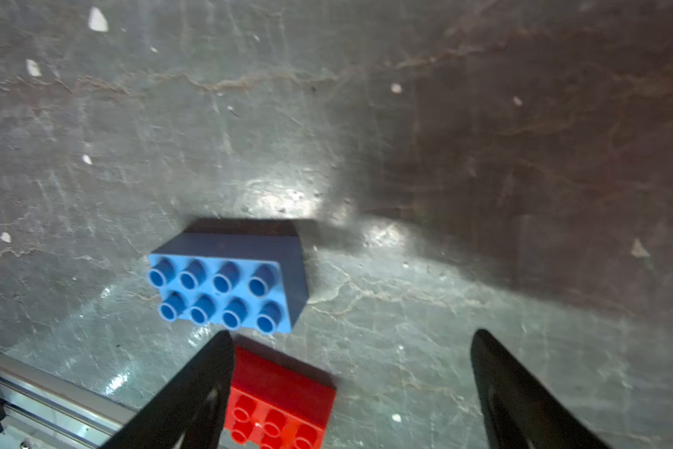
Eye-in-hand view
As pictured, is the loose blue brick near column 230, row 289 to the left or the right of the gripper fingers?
left
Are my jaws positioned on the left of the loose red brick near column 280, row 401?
no
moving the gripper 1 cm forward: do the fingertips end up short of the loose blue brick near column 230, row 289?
yes
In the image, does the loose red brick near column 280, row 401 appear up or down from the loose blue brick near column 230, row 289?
down
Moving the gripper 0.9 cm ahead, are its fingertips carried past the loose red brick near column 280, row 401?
no
